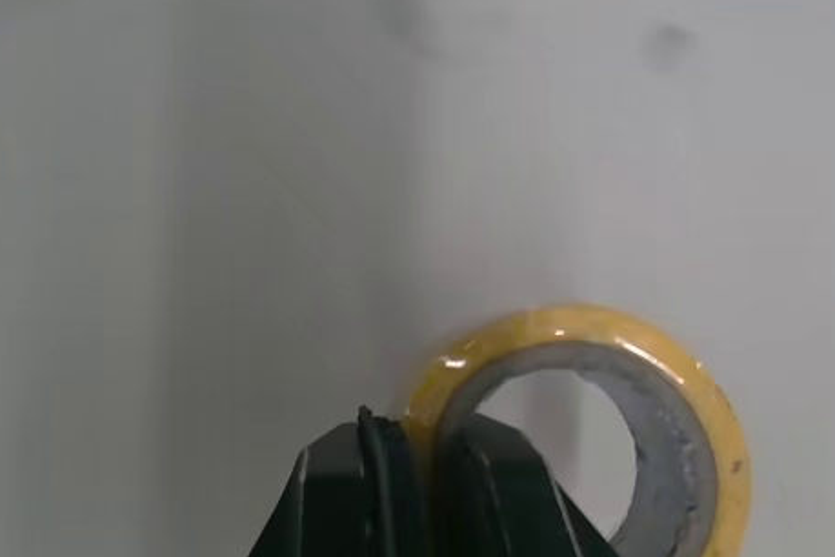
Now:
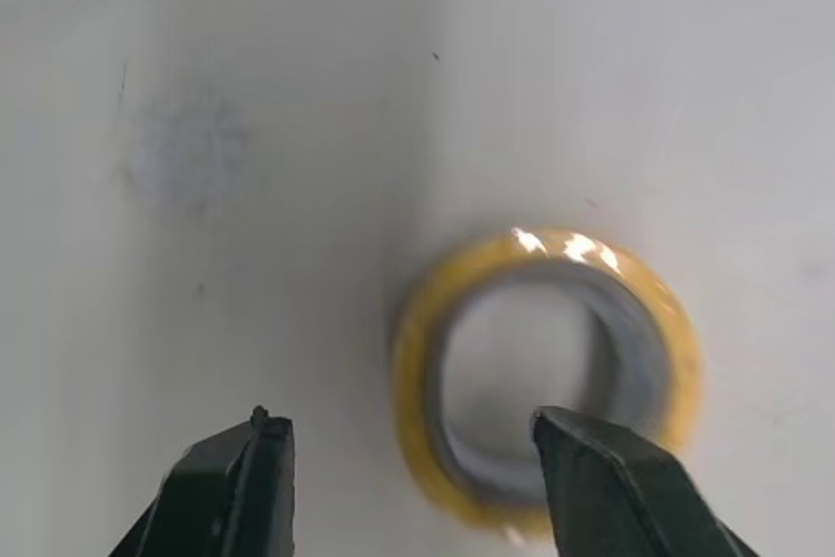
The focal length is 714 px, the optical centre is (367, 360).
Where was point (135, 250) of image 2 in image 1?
out of view
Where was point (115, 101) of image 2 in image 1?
out of view
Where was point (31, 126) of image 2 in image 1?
out of view
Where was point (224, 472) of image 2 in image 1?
on the gripper
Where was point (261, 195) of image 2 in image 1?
out of view
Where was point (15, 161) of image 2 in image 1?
out of view
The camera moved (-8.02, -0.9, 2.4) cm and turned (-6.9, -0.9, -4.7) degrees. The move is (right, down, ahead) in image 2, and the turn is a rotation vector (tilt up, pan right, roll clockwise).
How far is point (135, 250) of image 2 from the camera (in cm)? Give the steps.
Match in image 1: out of view, so can't triangulate
Estimated depth: about 11.2 cm
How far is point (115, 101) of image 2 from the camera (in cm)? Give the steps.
Match in image 1: out of view, so can't triangulate
Estimated depth: about 11.0 cm
